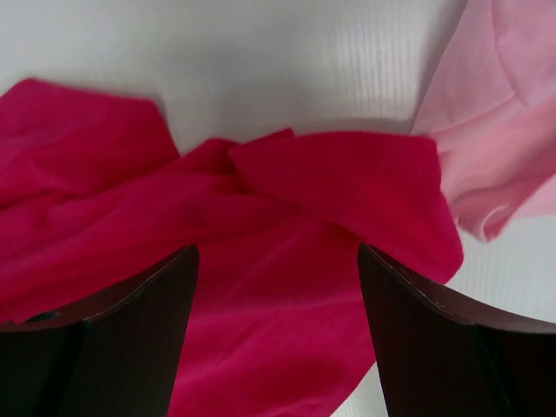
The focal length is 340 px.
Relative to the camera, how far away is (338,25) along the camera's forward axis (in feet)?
0.54

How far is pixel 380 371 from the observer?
0.387 feet

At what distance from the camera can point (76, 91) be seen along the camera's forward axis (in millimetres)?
179

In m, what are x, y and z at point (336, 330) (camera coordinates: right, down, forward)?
(0.039, 0.081, 0.225)

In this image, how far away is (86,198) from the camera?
18.7 cm

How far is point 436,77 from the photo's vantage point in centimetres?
16.4

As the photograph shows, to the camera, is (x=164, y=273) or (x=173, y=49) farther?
(x=173, y=49)

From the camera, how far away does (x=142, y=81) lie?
17.8 centimetres

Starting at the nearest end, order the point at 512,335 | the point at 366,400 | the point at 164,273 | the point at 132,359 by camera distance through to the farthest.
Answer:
the point at 512,335 → the point at 132,359 → the point at 164,273 → the point at 366,400

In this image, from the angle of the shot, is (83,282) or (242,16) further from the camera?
(83,282)

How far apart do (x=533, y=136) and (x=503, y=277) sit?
95mm

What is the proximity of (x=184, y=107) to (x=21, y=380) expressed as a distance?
153mm

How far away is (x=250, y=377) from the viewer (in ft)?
0.76

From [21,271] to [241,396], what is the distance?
159 millimetres

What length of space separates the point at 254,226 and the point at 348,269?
0.189 ft

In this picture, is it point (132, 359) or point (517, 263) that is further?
point (517, 263)

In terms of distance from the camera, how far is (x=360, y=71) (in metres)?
0.17

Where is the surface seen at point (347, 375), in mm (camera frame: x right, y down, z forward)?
(49, 118, 239)

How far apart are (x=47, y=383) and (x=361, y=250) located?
0.391 ft

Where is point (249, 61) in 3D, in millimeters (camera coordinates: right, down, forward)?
(-14, -74, 172)

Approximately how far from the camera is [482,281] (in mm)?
225

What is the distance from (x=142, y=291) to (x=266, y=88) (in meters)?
0.12

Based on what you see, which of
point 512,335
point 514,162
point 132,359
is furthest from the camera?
point 514,162
